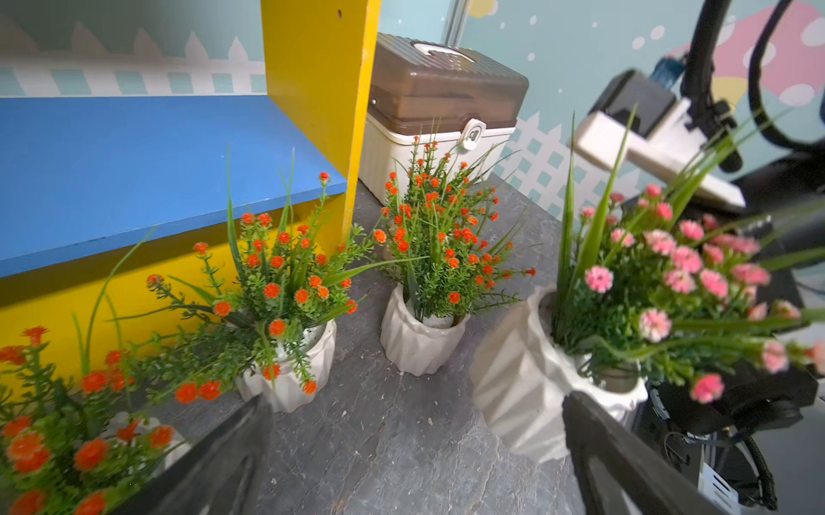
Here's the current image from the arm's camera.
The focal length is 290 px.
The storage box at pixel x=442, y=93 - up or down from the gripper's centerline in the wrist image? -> up
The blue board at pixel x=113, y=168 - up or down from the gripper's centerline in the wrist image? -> up
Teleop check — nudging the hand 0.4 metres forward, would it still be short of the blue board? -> No
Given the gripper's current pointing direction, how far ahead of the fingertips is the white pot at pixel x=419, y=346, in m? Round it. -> 0.16
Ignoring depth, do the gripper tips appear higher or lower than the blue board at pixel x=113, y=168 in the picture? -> Lower
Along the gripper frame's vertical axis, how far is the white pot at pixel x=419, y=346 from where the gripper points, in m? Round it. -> down: 0.12
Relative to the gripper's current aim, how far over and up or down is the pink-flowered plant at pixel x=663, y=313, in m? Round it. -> right: 0.11, up: 0.01
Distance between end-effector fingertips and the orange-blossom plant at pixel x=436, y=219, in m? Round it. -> 0.17
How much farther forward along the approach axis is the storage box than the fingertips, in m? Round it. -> 0.43
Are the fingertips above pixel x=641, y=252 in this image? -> No
